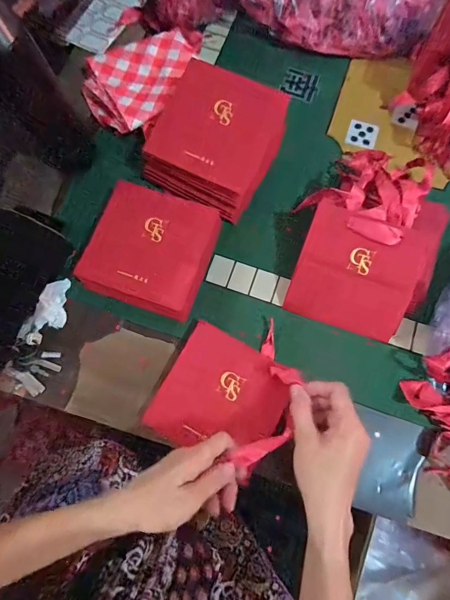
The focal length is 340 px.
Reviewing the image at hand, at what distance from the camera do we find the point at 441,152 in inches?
18.34

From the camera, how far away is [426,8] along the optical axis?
0.485 metres

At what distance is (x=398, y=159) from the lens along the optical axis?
0.493 meters

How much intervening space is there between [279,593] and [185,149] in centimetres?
57.5

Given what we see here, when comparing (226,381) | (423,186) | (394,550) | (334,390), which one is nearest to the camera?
(334,390)

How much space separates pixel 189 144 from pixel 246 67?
0.220 m

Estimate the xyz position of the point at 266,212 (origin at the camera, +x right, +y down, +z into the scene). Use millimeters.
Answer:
(57, -120, 462)

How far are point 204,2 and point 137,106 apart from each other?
0.193 metres

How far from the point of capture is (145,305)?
434mm

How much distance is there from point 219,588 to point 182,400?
0.763ft

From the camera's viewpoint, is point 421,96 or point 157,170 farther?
point 421,96

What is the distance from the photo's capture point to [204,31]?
529 mm

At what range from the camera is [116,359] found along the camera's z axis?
43.0cm

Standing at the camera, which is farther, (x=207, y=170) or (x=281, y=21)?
(x=281, y=21)

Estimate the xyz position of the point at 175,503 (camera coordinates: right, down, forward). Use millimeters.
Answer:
(-44, 181, 301)

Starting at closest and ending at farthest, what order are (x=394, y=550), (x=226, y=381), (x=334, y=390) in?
1. (x=334, y=390)
2. (x=226, y=381)
3. (x=394, y=550)

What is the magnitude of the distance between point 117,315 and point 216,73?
12.96 inches

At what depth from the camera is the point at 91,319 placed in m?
0.429

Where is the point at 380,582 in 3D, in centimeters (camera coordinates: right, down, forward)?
(28.4, 51.6, 61.7)

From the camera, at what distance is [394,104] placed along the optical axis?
0.508 m

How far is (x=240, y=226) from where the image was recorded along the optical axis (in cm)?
45.9

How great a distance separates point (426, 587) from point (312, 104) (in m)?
0.874
